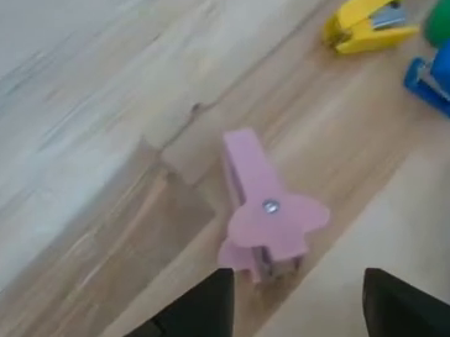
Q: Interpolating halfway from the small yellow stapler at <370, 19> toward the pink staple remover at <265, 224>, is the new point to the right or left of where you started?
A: Left.
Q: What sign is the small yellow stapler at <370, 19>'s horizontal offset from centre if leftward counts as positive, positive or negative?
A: Negative.
